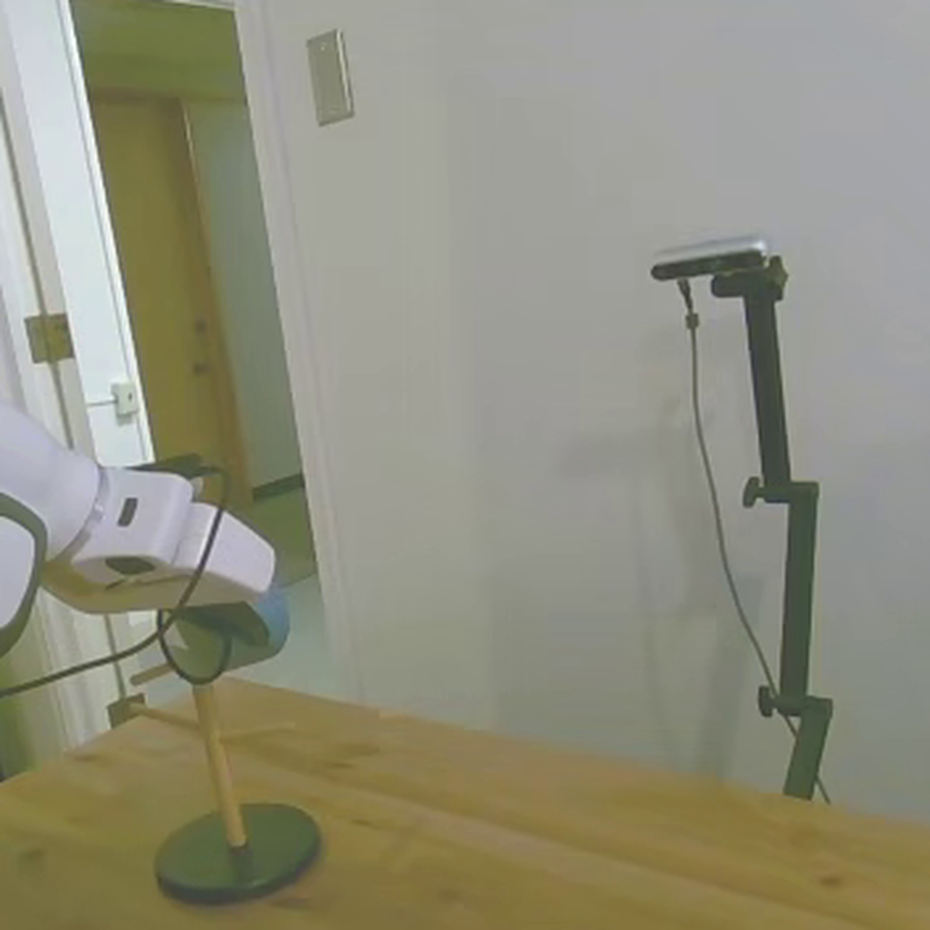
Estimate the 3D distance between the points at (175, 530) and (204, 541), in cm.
2.3
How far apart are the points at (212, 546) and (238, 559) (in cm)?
2.2
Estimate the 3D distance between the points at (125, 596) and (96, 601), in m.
0.037
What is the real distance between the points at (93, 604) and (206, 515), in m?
0.172
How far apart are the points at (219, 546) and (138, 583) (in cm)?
9.6
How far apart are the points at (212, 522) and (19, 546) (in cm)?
13.8
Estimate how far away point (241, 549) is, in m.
0.707
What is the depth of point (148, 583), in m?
0.751
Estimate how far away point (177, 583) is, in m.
0.740
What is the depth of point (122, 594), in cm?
78.1
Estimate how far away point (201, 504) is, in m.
0.701
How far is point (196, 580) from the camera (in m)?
0.728
